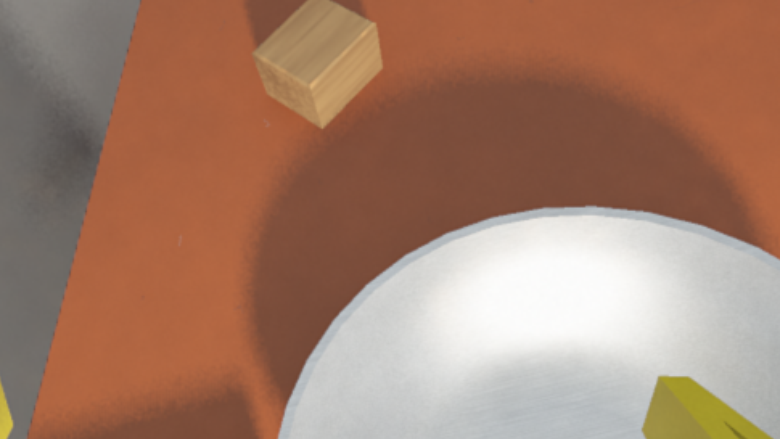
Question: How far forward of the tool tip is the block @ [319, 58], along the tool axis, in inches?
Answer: Counting only the direction the gripper points, the block @ [319, 58] is ahead of the jaw tips by 7.7 in.

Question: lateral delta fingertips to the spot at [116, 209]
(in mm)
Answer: The left/right displacement of the spot at [116, 209] relative to the tool tip is 90 mm to the left.

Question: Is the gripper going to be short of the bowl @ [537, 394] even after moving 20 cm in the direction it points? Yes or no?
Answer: No.

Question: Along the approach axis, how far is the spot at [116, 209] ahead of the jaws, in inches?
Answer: The axial distance from the jaws to the spot at [116, 209] is 7.4 in.

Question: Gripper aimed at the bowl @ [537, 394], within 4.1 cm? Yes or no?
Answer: No.

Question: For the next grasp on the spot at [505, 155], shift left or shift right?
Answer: To line up with the spot at [505, 155], the gripper must shift right.

